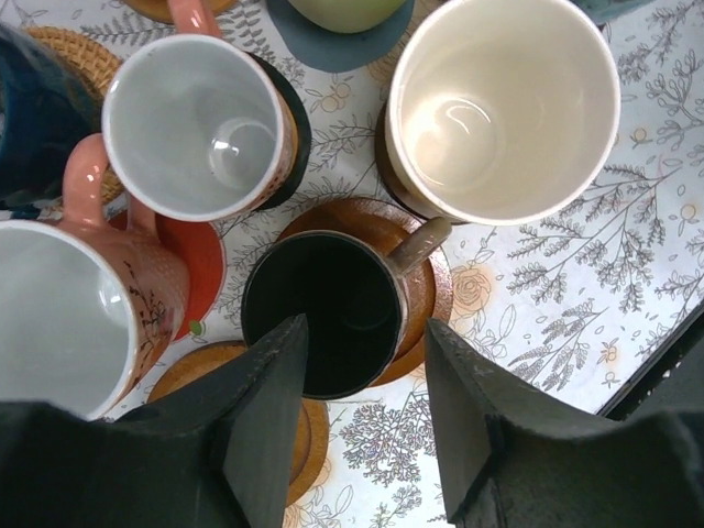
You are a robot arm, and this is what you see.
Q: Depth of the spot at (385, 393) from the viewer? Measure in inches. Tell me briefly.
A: Looking through the camera, the spot at (385, 393) is about 11.3 inches away.
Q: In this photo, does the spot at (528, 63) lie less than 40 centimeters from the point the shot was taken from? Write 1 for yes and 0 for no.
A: 1
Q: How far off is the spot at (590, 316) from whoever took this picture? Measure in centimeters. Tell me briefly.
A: From the viewpoint of this photo, the spot at (590, 316) is 27.9 centimeters away.
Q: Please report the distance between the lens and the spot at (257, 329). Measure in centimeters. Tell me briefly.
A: The spot at (257, 329) sits 19.7 centimeters from the camera.
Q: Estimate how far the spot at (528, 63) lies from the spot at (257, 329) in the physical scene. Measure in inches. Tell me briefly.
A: From the spot at (257, 329) to the spot at (528, 63) it is 6.1 inches.
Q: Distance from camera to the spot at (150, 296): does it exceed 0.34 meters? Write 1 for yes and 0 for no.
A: 0
